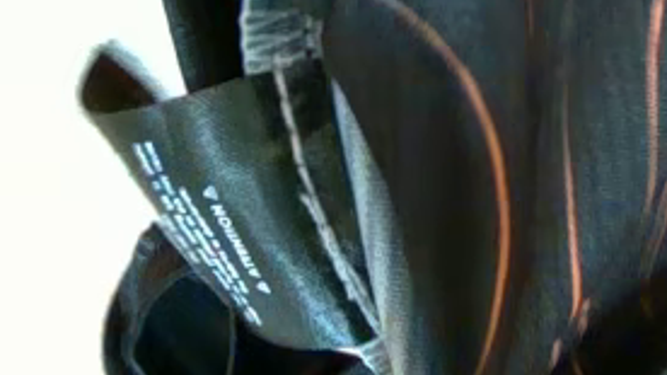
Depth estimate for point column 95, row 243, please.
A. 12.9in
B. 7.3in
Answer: B. 7.3in
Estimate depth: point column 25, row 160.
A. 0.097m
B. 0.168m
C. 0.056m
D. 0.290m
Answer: B. 0.168m
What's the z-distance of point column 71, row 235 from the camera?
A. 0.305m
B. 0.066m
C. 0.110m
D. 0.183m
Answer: D. 0.183m
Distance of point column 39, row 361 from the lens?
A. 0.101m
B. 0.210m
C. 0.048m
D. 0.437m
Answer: B. 0.210m
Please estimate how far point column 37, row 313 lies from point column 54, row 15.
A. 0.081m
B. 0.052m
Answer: A. 0.081m
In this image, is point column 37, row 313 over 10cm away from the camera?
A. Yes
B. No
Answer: A. Yes
